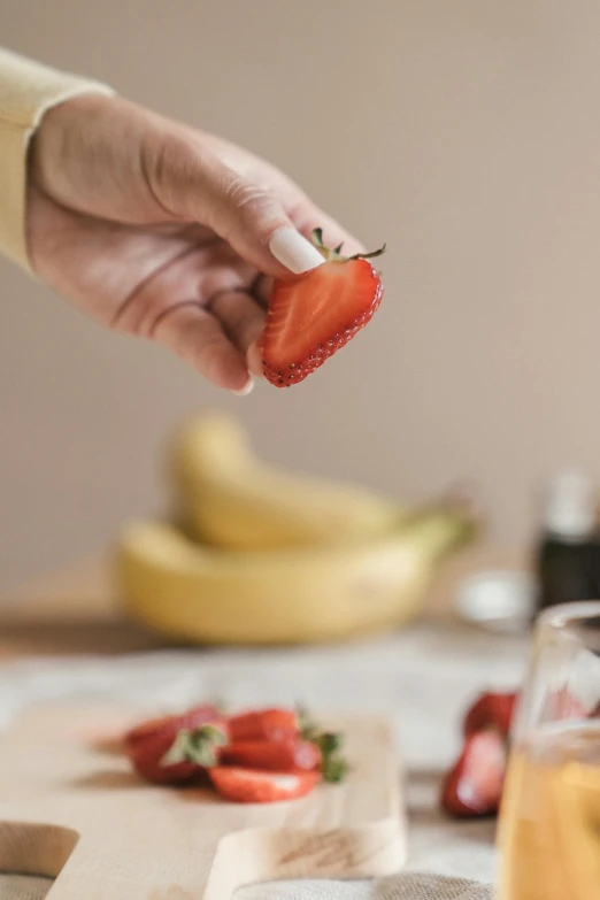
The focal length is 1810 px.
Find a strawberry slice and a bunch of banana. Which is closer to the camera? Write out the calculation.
Strawberry slice: pixel (317, 314), depth: about 48.5 cm
Bunch of banana: pixel (276, 551), depth: about 89.3 cm
Comparison: 48.5 < 89.3
Closer: strawberry slice
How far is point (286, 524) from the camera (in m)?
0.887
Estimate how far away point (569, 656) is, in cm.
42.2
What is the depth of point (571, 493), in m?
0.831
